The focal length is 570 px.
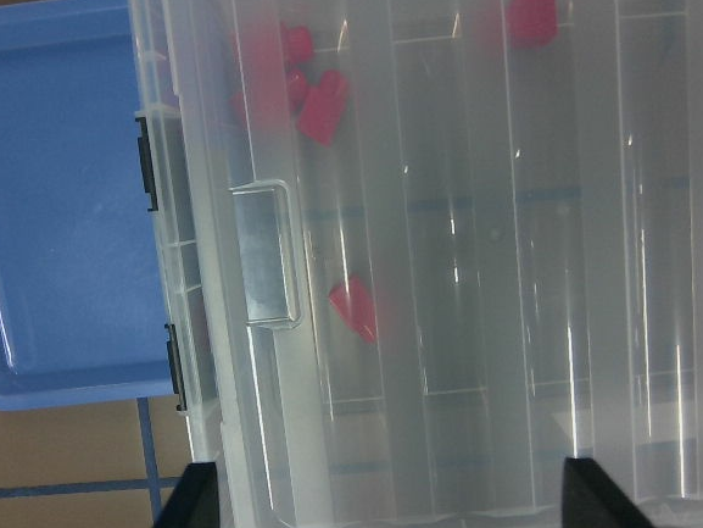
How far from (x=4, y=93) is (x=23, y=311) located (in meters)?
0.187

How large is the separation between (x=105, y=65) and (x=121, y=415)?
0.300 m

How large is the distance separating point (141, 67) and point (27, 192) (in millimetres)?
266

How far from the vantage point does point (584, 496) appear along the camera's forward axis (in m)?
0.127

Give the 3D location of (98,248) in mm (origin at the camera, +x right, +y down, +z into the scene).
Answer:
(-220, -14, 493)

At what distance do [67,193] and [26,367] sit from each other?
16.4 cm

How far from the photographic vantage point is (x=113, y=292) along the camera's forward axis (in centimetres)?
50.0

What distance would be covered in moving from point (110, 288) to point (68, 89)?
0.555 feet

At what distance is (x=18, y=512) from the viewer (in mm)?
524

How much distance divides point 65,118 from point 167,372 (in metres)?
0.230

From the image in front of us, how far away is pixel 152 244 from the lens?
49.1 centimetres

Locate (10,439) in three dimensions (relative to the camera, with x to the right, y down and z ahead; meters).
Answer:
(-0.309, 0.159, 0.514)

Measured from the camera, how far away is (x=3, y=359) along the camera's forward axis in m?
0.505

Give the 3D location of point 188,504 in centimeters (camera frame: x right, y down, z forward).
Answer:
(-3.4, 5.0, 11.9)

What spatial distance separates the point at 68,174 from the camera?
1.583ft

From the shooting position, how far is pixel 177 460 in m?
0.514

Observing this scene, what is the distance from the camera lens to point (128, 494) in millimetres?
518

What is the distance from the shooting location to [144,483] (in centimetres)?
51.6
